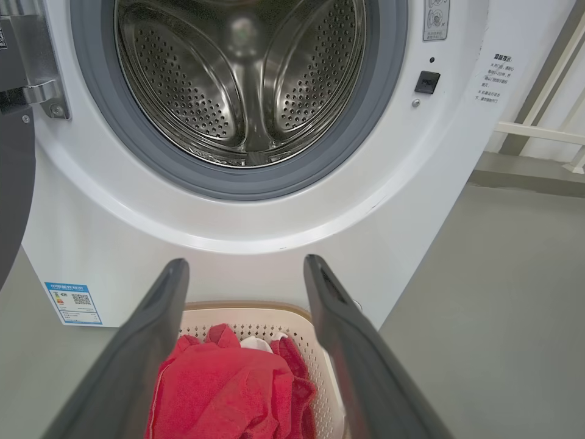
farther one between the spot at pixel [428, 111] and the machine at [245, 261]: machine at [245, 261]
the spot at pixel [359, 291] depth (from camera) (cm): 48.0
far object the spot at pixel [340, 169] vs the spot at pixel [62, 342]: spot at pixel [62, 342]
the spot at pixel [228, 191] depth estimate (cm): 36.1
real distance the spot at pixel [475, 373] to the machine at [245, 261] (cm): 46.2
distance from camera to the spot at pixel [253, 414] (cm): 31.2
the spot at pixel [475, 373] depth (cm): 55.6
